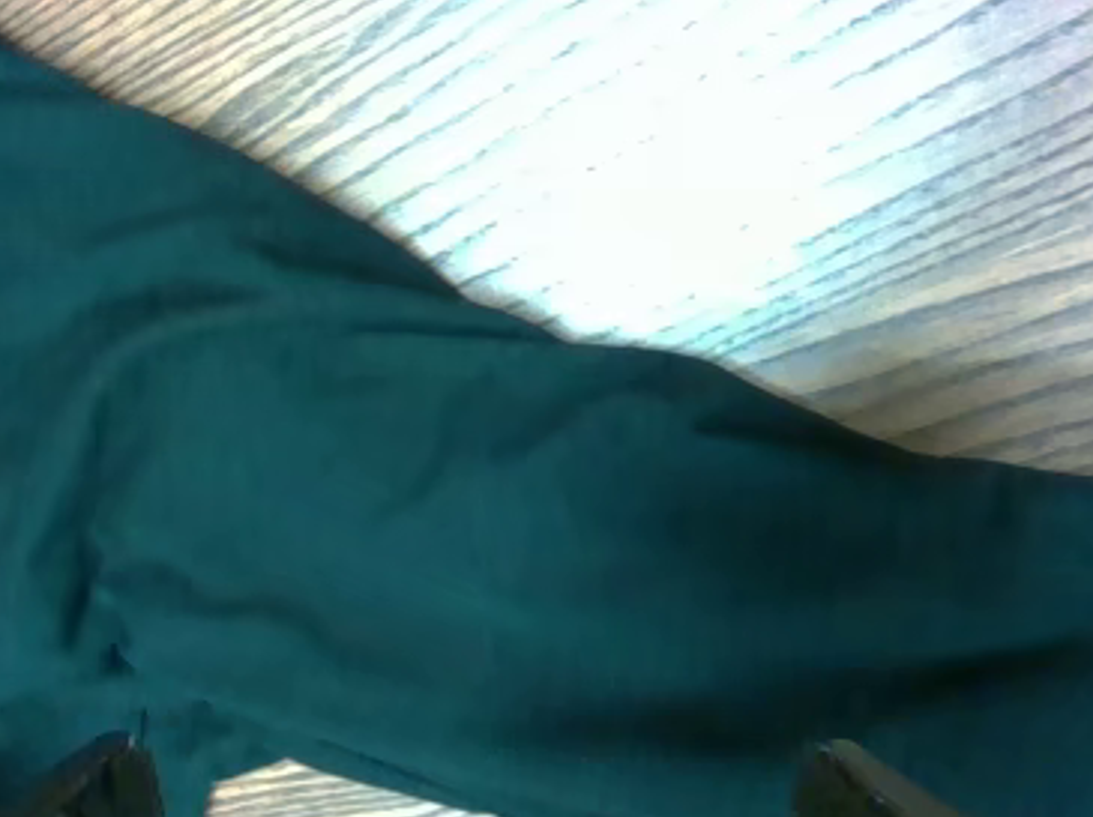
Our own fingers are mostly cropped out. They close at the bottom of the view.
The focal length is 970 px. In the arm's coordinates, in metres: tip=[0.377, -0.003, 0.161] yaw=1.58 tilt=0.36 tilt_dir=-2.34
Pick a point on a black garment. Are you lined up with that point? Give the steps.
Black garment: at (130, 468)
Spot straight below the gripper: (637, 466)
Gap right in the picture ≈ -0.147 m
Gap up in the picture ≈ -0.009 m
Picture right, in the arm's axes = (cos(yaw), sin(yaw)) = (cos(1.58), sin(1.58)) = (-0.009, 1.000)
Picture up, in the arm's axes = (-sin(yaw), cos(yaw)) = (-1.000, -0.009)
Move = gap right * picture right + gap up * picture up = -0.147 * (-0.009, 1.000) + (-0.009) * (-1.000, -0.009) = (0.010, -0.147) m
Goal = tip + move = (0.377, -0.003) + (0.010, -0.147) = (0.387, -0.150) m
Distance to move = sqrt(0.010^2 + (-0.147)^2) = 0.147 m
Lined up (within 0.02 m)? 0.147 >= 0.02, so no
